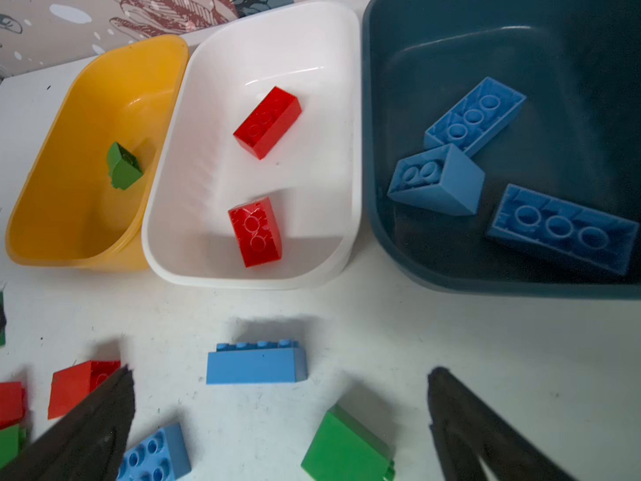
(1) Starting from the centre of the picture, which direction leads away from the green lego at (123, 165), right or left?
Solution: right
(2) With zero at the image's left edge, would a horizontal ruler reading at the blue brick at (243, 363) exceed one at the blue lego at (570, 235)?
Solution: no
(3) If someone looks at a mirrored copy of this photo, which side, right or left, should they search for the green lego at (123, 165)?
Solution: right
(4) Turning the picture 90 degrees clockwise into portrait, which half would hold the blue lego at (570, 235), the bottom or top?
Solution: bottom
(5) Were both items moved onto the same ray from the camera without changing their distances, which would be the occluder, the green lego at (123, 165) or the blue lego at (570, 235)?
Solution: the blue lego
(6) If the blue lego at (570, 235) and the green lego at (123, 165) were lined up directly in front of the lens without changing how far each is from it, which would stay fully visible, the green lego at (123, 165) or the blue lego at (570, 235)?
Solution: the blue lego
